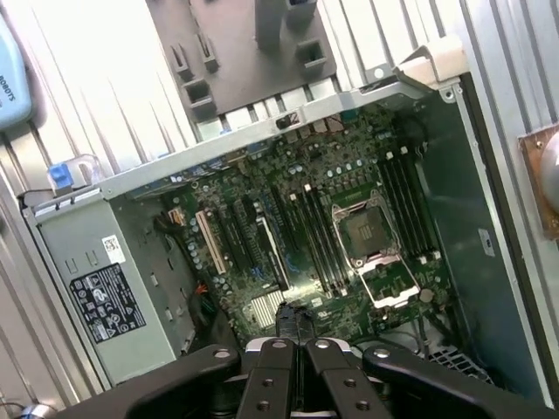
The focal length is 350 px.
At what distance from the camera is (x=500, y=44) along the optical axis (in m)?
0.467

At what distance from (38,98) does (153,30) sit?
176 mm

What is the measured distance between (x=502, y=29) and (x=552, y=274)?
0.359 meters

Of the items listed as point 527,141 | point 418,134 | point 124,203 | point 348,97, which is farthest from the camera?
point 527,141

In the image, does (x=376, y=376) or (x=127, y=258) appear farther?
(x=127, y=258)

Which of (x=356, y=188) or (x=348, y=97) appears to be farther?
(x=356, y=188)

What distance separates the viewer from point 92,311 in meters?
0.310

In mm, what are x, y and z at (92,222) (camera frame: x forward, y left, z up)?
(302, 165, -8)

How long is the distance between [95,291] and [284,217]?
0.764ft

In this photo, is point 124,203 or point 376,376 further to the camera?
point 124,203

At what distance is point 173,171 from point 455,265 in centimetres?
37.3

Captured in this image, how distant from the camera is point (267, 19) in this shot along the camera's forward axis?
375mm

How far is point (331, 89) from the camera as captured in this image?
1.518ft

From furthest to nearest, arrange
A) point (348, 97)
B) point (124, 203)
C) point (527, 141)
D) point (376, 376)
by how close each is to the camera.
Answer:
point (527, 141), point (124, 203), point (348, 97), point (376, 376)

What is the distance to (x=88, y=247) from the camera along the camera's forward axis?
304 millimetres

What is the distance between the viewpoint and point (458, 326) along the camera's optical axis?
0.494 metres

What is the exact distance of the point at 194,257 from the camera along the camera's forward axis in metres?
0.452

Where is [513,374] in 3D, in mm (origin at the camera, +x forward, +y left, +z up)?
(391, -270, -185)

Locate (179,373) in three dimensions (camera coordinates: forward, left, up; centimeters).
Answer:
(9.0, 2.6, -4.2)

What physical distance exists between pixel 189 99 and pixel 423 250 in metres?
0.362

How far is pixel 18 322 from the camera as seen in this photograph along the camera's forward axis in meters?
0.477

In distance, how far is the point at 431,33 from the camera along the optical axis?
1.517 ft

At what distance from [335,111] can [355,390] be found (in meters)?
0.257
